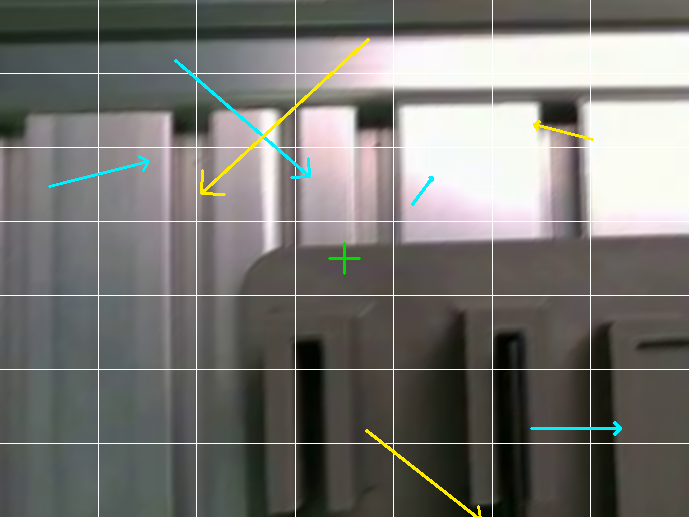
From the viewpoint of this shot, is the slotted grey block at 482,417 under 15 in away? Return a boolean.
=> True
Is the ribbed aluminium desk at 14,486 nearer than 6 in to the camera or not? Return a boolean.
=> False
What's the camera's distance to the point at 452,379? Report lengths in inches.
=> About 7.1 in.
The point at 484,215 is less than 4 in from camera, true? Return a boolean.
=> False
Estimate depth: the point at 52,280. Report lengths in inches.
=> About 7.6 in.
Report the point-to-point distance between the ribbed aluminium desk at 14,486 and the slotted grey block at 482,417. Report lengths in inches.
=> About 3.9 in.
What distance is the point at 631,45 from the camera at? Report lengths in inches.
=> About 7.4 in.
